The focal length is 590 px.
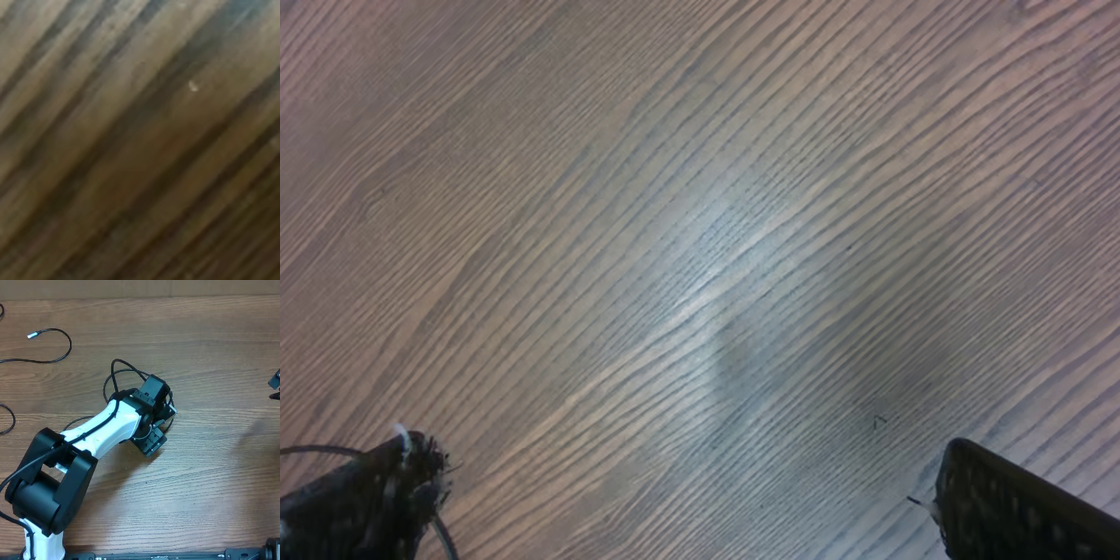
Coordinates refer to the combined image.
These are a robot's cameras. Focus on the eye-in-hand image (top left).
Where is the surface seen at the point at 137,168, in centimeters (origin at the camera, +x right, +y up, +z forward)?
(0.0, -0.4, 8.6)

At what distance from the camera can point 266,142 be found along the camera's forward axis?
0.08m

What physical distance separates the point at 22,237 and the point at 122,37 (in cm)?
3.4

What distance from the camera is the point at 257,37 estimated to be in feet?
0.26

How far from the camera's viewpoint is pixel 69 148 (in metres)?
0.09

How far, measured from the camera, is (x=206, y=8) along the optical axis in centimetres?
8.0

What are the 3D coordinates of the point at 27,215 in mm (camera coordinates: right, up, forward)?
(-16, -11, 90)

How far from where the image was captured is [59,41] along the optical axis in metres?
0.08

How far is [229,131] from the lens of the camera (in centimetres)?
8.3

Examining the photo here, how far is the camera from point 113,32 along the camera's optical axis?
3.24 inches

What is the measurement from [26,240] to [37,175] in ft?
0.04

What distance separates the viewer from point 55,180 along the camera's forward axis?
0.09 metres

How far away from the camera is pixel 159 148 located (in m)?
0.09

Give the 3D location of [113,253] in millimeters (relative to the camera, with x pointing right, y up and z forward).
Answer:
(-4, -17, 89)
